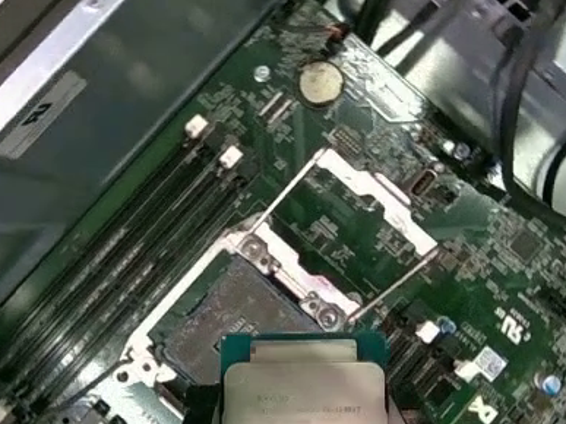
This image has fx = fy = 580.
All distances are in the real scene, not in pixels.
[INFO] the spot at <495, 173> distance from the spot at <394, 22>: 3.6 inches
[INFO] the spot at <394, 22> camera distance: 11.5 inches
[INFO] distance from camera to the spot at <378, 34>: 11.5 inches
